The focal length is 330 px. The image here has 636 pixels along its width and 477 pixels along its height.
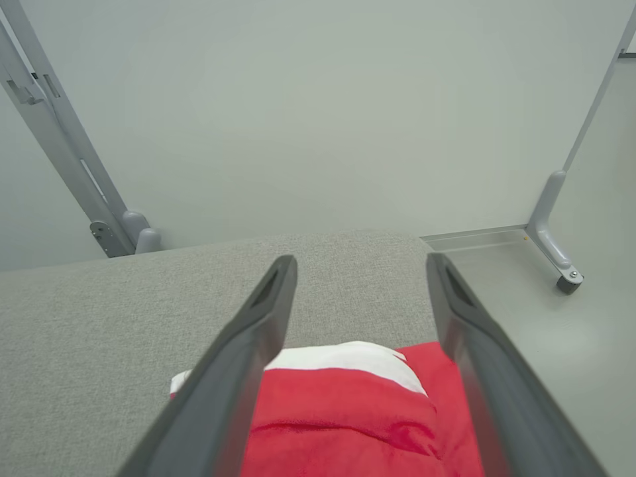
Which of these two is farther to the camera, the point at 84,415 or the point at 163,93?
the point at 163,93

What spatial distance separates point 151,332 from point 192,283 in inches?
2.42

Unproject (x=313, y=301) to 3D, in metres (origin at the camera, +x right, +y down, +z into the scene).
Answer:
(-0.005, 0.063, 0.325)

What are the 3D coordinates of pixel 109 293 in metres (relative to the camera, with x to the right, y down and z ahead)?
(-0.208, 0.055, 0.341)

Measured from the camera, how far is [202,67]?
1.469 ft

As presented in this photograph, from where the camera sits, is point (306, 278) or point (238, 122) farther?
point (238, 122)

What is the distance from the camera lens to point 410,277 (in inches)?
13.51

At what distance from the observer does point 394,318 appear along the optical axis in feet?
1.000

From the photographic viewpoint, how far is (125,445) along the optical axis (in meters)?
0.234

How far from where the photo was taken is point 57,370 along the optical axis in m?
0.279

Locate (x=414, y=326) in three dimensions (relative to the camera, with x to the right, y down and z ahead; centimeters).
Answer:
(8.9, 8.3, 29.6)

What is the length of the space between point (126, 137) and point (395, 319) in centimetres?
46.6

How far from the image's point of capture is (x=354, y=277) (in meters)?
0.348

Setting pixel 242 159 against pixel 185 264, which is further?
pixel 242 159

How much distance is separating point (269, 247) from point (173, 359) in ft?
0.514

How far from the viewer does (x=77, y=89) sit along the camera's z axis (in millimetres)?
445

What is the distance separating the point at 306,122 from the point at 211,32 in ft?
0.557

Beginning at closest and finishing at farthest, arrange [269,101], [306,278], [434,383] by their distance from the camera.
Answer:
[434,383], [306,278], [269,101]

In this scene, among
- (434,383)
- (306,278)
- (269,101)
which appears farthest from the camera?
(269,101)

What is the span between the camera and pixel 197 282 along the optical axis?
0.346 meters

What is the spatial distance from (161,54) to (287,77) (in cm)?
16.3

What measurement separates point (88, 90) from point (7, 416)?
1.281 ft

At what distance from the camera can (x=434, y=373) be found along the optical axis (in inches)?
9.45
